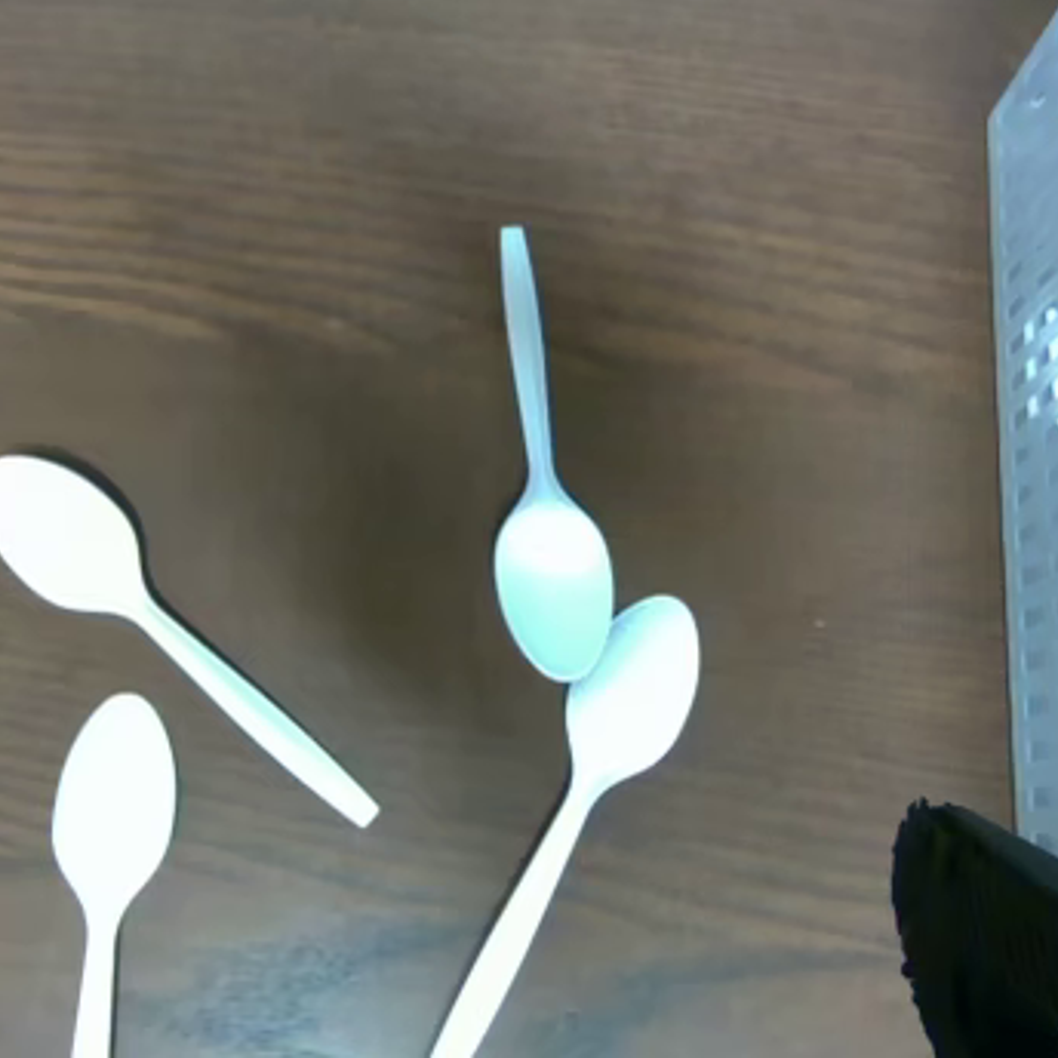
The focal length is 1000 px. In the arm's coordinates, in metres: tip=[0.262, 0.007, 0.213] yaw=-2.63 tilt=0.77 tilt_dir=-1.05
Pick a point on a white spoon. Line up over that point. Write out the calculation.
White spoon: at (548, 561)
Spot straight below the gripper: (419, 841)
Gap right in the image ≈ 0.041 m
Gap up in the image ≈ 0.085 m
Image right, in the arm's axes = (cos(yaw), sin(yaw)) = (cos(-2.63), sin(-2.63)) = (-0.872, -0.490)
Image up, in the arm's axes = (-sin(yaw), cos(yaw)) = (0.490, -0.872)
Move = gap right × image right + gap up × image up = 0.041 × (-0.872, -0.490) + 0.085 × (0.490, -0.872) = (0.006, -0.094) m
New position = tip + move = (0.262, 0.007) + (0.006, -0.094) = (0.268, -0.087) m
Length of the move = √(0.006² + (-0.094)²) = 0.094 m
Lined up already (within 0.02 m)? 0.094 ≥ 0.02, so no
